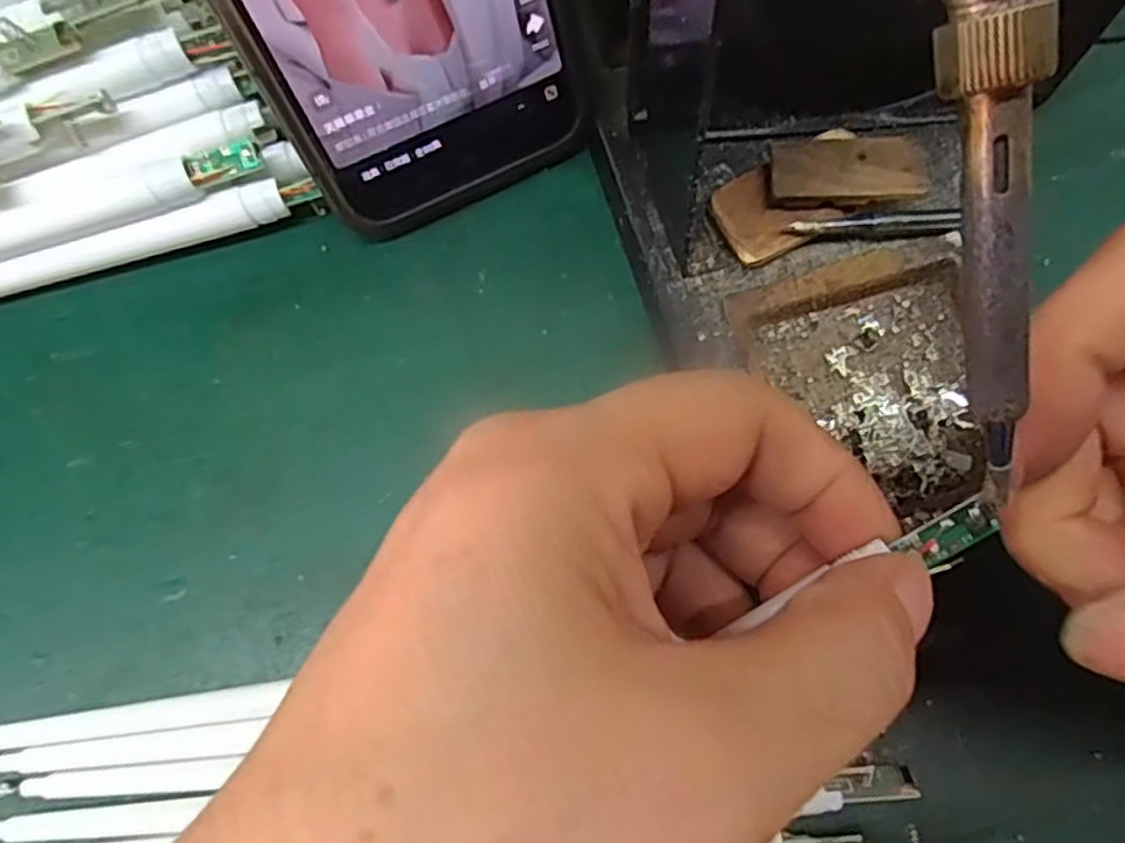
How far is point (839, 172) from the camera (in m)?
0.200
